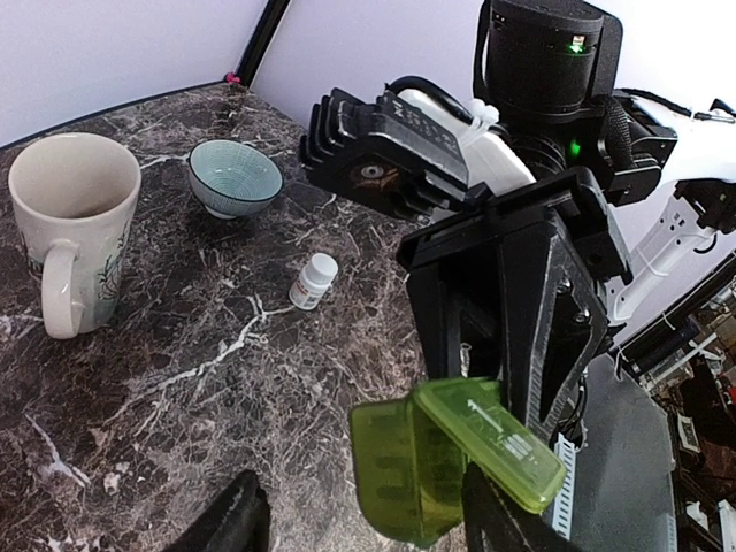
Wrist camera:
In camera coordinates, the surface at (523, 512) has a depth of 6.5 cm.
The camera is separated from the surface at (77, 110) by 42.9 cm.
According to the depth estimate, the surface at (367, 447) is 9.2 cm from the camera.
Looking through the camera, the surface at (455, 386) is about 9.9 cm away.
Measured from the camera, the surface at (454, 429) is 8.3 cm away.
